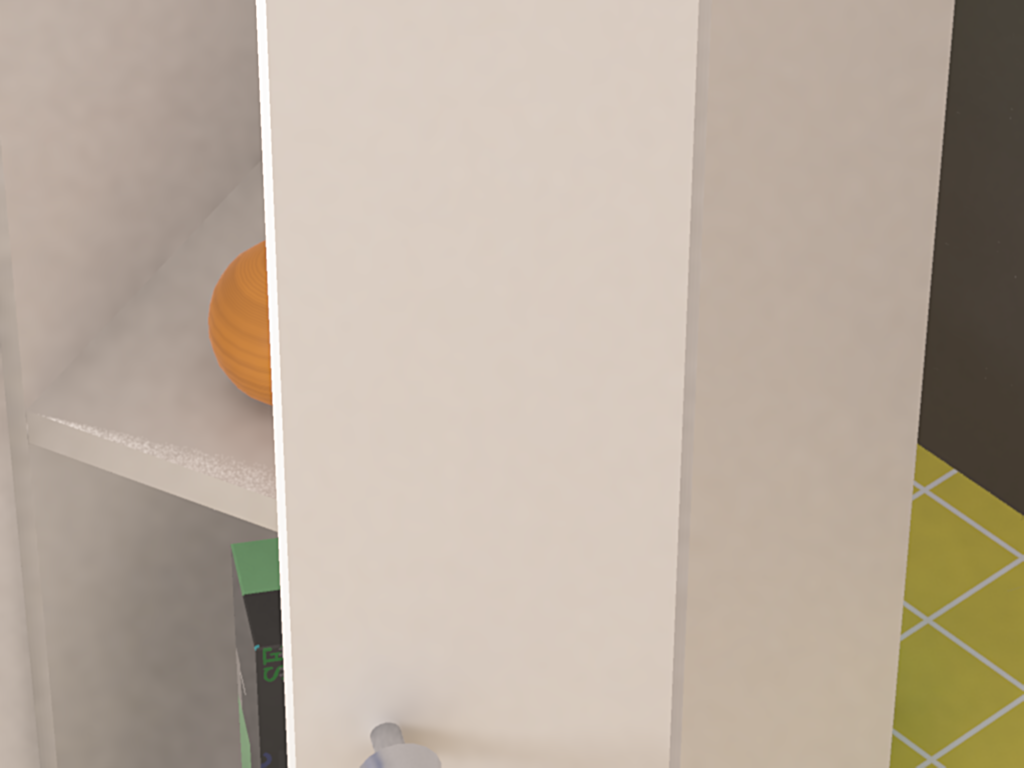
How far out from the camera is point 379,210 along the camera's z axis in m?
1.220

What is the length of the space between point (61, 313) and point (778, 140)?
28.8cm

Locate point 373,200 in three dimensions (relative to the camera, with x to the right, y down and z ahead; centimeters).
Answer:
(-3.9, -5.2, 121.7)

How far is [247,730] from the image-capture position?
62.17 inches

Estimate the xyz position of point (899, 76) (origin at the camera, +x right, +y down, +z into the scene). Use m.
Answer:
(0.126, -0.100, 1.395)

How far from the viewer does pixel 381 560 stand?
130.6 centimetres

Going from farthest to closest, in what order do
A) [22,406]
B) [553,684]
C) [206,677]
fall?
[206,677] → [22,406] → [553,684]

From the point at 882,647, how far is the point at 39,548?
31.7 centimetres

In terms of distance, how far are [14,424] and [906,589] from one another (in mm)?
505

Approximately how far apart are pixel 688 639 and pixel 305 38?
0.946ft

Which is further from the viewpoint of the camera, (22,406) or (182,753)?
(182,753)

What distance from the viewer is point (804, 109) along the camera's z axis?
131.7 centimetres

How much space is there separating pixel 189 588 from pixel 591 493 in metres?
0.354

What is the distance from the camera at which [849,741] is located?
159.0 cm

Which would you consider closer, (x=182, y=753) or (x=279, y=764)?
(x=279, y=764)

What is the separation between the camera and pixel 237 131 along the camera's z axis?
154.5 cm

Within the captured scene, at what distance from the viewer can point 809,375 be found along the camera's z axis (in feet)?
4.612

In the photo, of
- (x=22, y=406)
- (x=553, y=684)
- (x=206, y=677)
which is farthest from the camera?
(x=206, y=677)

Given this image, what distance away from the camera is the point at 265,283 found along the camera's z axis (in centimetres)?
143.1

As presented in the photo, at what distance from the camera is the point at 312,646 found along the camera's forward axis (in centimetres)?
132.2

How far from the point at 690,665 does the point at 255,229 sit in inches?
10.19

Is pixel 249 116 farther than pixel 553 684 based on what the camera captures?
Yes

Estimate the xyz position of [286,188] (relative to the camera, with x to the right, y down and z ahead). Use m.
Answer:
(-0.063, -0.055, 1.207)
